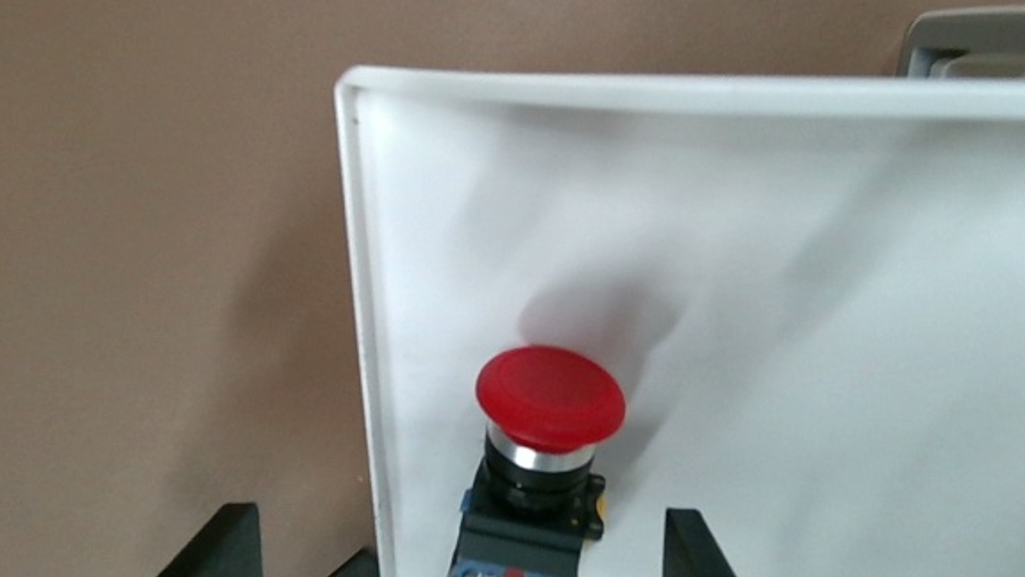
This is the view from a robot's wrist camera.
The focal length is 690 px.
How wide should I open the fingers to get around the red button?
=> about 32 millimeters
